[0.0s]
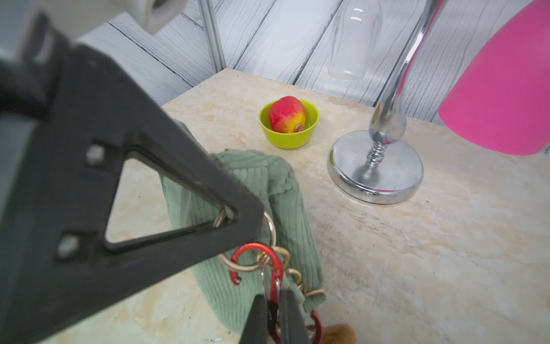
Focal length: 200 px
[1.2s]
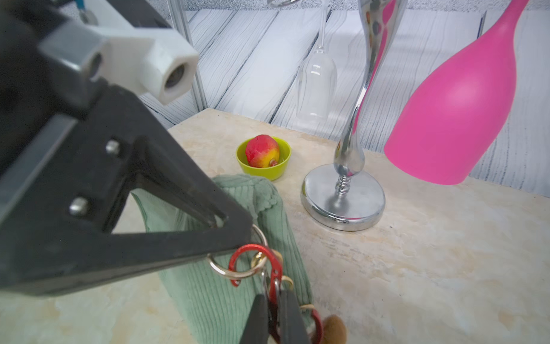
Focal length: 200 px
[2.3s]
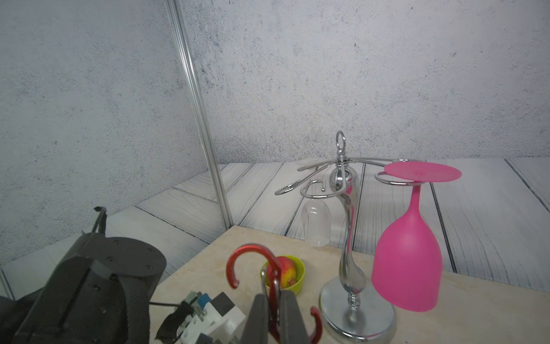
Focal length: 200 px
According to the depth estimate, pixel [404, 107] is 0.46 m from the camera.
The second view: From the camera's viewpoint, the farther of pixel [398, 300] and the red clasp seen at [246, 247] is pixel [398, 300].
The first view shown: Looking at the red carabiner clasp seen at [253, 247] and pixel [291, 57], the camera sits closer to the red carabiner clasp seen at [253, 247].
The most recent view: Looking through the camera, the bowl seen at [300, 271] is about 0.47 m away.
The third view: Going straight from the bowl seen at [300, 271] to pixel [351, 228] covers 0.19 m.
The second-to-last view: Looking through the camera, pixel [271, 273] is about 0.10 m away.
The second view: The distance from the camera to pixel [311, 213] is 0.34 m.
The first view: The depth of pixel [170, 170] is 0.07 m.
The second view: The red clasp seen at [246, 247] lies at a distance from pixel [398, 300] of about 0.25 m.
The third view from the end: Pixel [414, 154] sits 0.33 m from the camera.
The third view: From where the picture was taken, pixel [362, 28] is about 0.45 m away.
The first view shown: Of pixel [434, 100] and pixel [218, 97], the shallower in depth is pixel [434, 100].
